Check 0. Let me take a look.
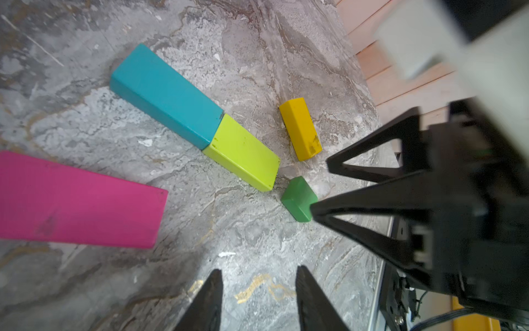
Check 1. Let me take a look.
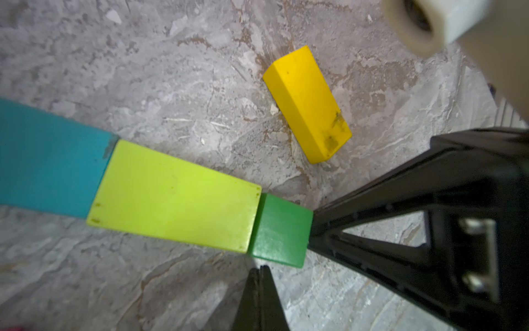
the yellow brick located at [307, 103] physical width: 32 millimeters
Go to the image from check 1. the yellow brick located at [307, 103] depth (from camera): 105 millimeters
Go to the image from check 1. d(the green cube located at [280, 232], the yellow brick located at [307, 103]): 67 millimeters
